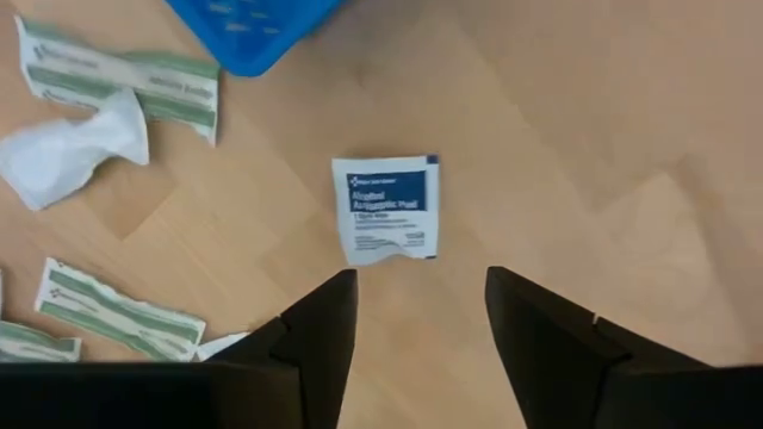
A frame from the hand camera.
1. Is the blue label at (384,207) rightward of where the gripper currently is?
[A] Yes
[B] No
B
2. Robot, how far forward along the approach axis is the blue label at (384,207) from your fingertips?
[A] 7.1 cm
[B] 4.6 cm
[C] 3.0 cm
A
